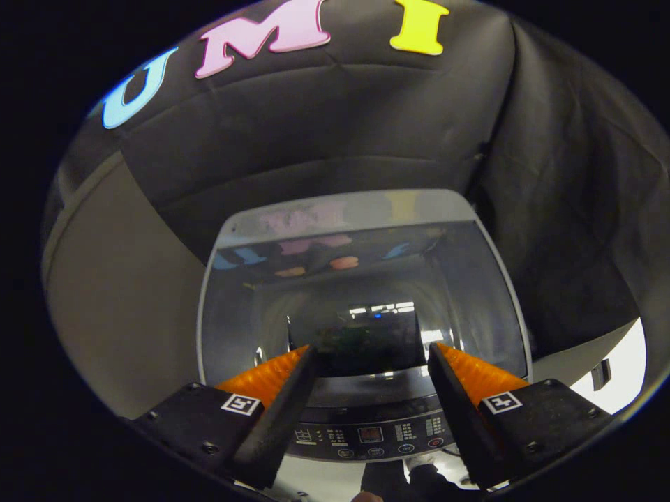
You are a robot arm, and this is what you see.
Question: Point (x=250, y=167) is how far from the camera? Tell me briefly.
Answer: Depth: 601 millimeters.

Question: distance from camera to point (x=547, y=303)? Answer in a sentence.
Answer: Point (x=547, y=303) sits about 484 millimeters away.

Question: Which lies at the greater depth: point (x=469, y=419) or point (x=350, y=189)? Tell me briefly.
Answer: Point (x=350, y=189), by depth.

